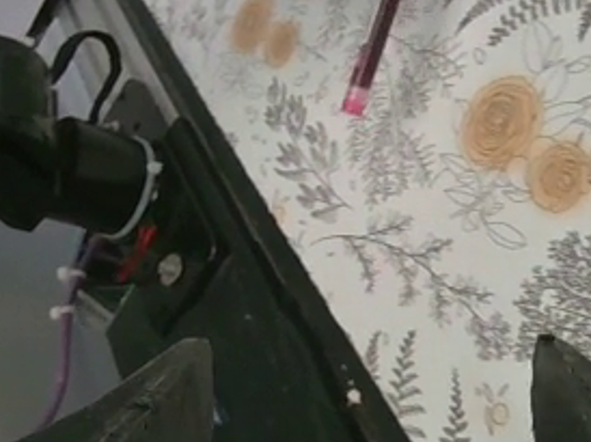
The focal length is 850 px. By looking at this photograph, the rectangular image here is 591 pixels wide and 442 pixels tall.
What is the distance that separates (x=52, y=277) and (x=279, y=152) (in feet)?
0.833

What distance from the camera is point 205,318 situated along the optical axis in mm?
466

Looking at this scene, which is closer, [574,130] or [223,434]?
[574,130]

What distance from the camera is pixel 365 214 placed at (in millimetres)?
385

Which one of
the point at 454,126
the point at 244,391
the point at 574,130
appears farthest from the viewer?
the point at 244,391

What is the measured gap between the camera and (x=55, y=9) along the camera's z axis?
77.5 centimetres

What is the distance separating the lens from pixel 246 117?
1.587ft

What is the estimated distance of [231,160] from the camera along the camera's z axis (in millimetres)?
487

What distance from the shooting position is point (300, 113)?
445 mm

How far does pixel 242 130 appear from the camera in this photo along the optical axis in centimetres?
48.4

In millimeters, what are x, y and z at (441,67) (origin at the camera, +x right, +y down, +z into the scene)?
(65, -68, 373)

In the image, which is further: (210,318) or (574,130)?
(210,318)

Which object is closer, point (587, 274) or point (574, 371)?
point (574, 371)

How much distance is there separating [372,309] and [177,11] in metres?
0.306

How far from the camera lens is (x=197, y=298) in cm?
47.6

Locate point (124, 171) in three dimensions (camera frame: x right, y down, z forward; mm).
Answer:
(-99, -29, 508)

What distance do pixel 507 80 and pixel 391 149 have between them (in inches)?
2.59

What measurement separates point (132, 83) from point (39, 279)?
0.533 ft

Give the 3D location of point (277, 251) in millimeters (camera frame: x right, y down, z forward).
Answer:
(-8, 16, 435)

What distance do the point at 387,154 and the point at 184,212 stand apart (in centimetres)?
15.8

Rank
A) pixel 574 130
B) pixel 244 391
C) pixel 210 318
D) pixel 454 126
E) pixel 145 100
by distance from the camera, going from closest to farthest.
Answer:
pixel 574 130 < pixel 454 126 < pixel 244 391 < pixel 210 318 < pixel 145 100

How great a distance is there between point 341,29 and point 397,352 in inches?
7.02

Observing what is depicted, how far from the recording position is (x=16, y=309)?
2.177 feet
